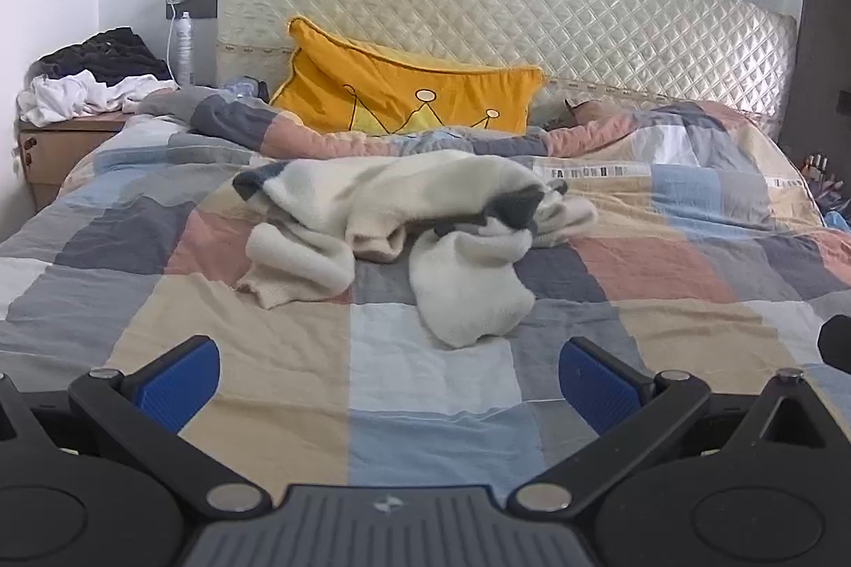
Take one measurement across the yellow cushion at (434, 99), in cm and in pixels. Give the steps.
True size ≈ 59.8 cm
Edge pixels: (291, 70), (527, 119)
Apparent size = sqrt((527 - 291)^2 + (119 - 70)^2) = 241 px
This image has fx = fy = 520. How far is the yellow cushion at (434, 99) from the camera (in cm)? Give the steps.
Distance from the camera = focal length * true size / apparent size = 520 * 59.8 / 241 = 129.0 cm
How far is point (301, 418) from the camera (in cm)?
43.7
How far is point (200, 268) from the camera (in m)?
0.634
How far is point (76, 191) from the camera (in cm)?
82.6
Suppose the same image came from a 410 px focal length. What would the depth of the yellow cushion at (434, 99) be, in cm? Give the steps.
Distance from the camera = focal length * true size / apparent size = 410 * 59.8 / 241 = 101.7 cm
